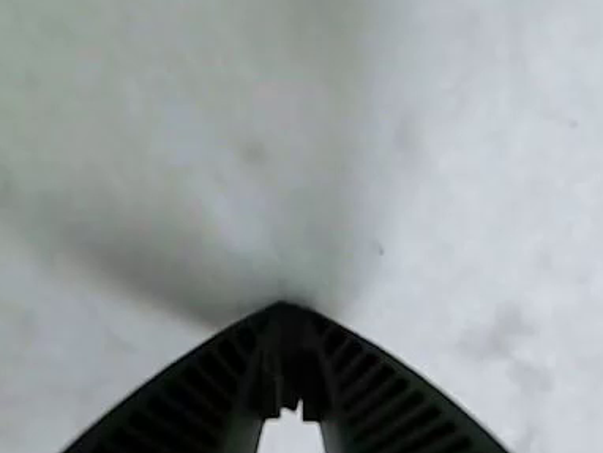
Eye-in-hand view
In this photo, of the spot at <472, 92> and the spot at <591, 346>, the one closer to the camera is the spot at <472, 92>.
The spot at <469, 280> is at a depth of fourteen centimetres.
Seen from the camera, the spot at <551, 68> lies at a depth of twelve centimetres.
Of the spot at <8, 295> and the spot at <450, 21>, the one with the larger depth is the spot at <8, 295>.
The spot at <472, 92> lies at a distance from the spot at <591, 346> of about six centimetres.
